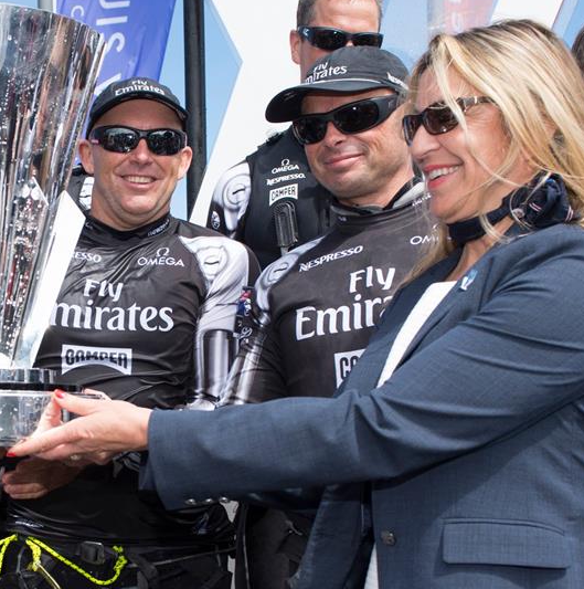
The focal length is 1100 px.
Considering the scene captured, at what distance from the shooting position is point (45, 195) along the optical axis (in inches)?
88.0

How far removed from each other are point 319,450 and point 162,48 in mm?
8222

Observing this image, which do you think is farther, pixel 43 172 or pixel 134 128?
pixel 134 128

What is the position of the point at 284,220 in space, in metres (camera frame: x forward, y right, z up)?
(3.43, -0.02, 0.23)

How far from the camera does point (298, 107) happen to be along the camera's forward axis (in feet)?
9.98

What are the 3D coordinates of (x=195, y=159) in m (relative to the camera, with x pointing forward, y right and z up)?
(11.60, -1.01, 1.42)

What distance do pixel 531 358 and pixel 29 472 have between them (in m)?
1.26

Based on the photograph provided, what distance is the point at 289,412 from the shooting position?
1.70 metres

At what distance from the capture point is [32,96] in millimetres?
2134

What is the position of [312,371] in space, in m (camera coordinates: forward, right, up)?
(2.79, 0.05, -0.20)

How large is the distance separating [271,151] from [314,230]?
0.39m

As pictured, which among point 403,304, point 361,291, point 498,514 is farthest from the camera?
point 361,291

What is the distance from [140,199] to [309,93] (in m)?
0.57

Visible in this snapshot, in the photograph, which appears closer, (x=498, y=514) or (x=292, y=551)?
(x=498, y=514)

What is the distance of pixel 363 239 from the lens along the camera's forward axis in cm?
290

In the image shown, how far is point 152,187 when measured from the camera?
317 centimetres

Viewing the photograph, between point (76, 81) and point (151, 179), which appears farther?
point (151, 179)

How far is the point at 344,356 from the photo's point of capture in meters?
2.75

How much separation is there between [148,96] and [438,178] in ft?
4.72

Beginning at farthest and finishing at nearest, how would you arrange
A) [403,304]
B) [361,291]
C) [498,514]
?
[361,291] > [403,304] > [498,514]

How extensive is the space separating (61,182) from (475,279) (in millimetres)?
952

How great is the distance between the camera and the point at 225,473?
1718 mm

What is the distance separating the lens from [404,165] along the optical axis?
2965 mm
